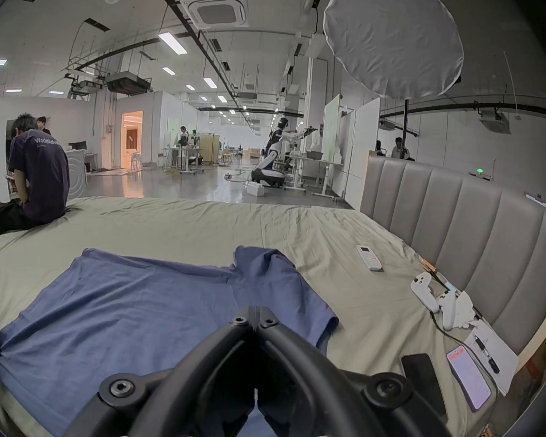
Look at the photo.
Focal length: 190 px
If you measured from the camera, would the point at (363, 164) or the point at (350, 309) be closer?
point at (350, 309)
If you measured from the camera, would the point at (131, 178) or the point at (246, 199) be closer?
point at (246, 199)
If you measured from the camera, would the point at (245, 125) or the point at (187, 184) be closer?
point at (187, 184)
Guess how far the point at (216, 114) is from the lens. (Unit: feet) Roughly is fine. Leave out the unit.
21
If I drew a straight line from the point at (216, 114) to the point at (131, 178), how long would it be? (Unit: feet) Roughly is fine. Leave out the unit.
13
